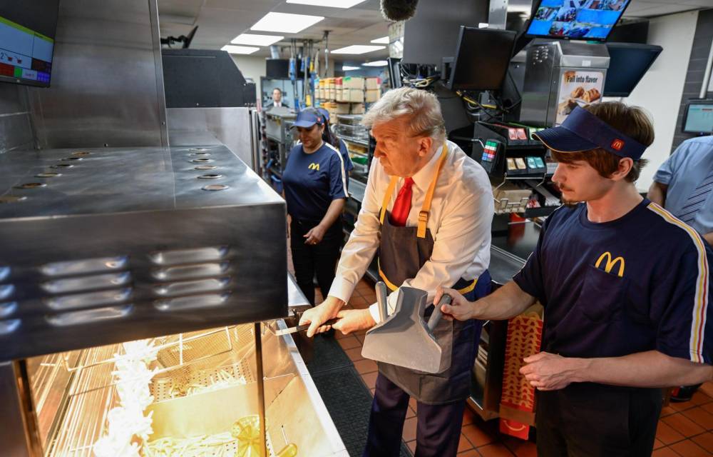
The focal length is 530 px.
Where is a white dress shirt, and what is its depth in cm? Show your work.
Position in the image: (443, 224)
Edges: (329, 290), (489, 186)
Apparent size = sqrt((489 - 329)^2 + (290 - 186)^2) = 191 px
Real size: about 57.5 cm
Distance = focal length * real size / apparent size = 530 * 57.5 / 191 = 159.6 cm
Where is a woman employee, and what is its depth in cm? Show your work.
Position in the image: (314, 203)
Edges: (312, 109), (314, 303)
Apparent size = sqrt((314 - 312)^2 + (303 - 109)^2) = 194 px
Real size: about 109.0 cm
Distance = focal length * real size / apparent size = 530 * 109.0 / 194 = 297.8 cm
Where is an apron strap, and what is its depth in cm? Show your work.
Position in the image: (430, 196)
Edges: (418, 236), (445, 143)
Apparent size = sqrt((445 - 418)^2 + (236 - 143)^2) = 97 px
Real size: about 29.6 cm
Distance = focal length * real size / apparent size = 530 * 29.6 / 97 = 161.7 cm
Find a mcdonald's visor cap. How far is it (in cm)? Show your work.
Position in the image: (589, 136)
Edges: (533, 133), (644, 146)
Apparent size = sqrt((644 - 533)^2 + (146 - 133)^2) = 112 px
Real size: about 27.3 cm
Distance = focal length * real size / apparent size = 530 * 27.3 / 112 = 129.2 cm
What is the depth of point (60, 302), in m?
0.76
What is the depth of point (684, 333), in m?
1.20
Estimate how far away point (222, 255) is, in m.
0.81
